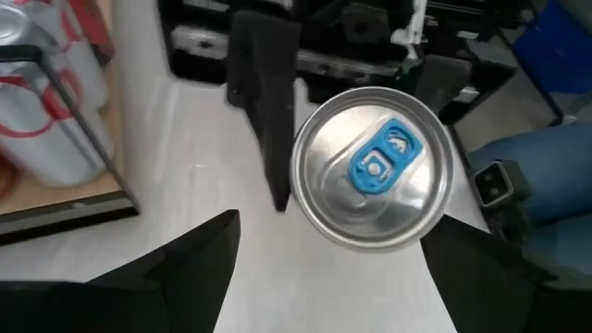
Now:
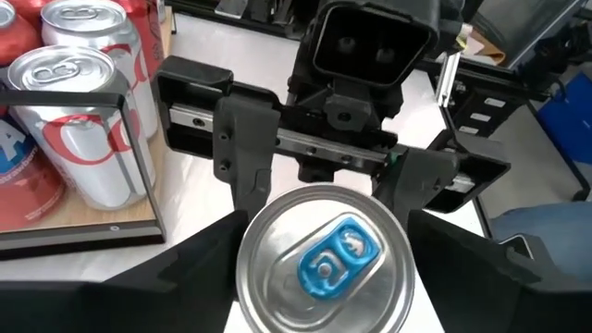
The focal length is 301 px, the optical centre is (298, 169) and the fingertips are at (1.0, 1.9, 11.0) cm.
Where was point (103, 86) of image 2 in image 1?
[14, 41]
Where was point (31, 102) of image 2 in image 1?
out of view
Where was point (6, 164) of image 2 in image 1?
out of view
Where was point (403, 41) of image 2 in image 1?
out of view
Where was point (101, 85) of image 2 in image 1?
[12, 40]
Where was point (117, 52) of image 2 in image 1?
[35, 5]
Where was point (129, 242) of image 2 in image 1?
[99, 219]
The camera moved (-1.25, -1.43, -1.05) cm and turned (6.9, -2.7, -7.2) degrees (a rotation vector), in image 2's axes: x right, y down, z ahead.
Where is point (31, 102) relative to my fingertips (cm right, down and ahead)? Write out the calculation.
Match in image 1: out of view, so can't triangulate
Estimated depth ~ 14.7 cm
Right of the camera ~ -13.2 cm
Down from the camera ~ -3.4 cm
From the fingertips = (right, down, depth) - fingertips = (-13.2, -3.4, 14.7) - (1.0, 1.9, 11.0) = (-14.2, -5.3, 3.7) cm
If I closed now, would that point be between the fingertips? no
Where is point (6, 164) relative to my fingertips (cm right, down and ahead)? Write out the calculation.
Match in image 1: out of view, so can't triangulate
Estimated depth ~ 18.9 cm
Right of the camera ~ -18.6 cm
Down from the camera ~ -0.4 cm
From the fingertips = (right, down, depth) - fingertips = (-18.6, -0.4, 18.9) - (1.0, 1.9, 11.0) = (-19.6, -2.3, 7.9) cm
If I closed now, would that point be between the fingertips? no
